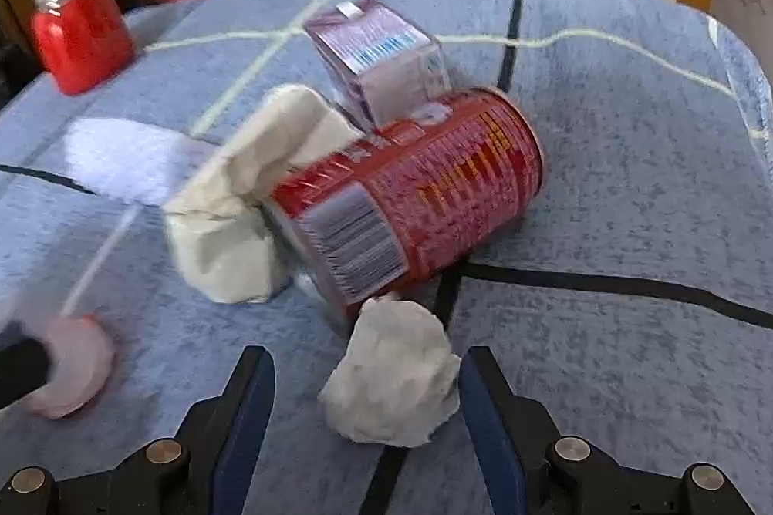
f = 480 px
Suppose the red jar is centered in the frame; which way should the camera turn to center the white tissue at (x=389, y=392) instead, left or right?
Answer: right
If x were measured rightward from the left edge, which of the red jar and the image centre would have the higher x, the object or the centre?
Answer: the centre
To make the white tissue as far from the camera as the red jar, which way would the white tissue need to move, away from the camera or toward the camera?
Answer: away from the camera
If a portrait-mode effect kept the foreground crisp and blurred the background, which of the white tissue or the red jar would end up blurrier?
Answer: the red jar
